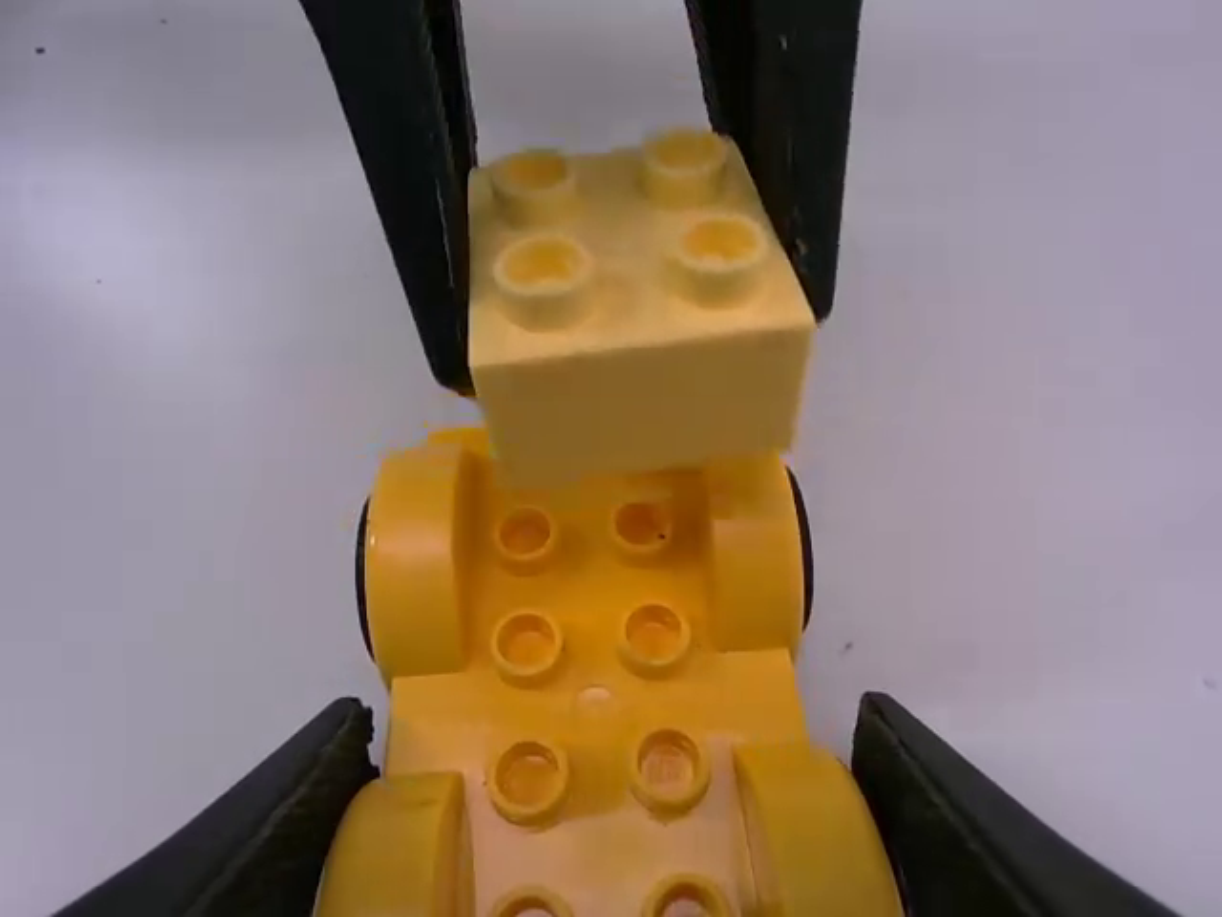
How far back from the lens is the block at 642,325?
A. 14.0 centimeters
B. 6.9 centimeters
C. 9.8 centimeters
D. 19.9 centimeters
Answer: B
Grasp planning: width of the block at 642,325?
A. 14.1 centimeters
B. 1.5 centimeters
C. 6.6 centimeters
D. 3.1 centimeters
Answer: D
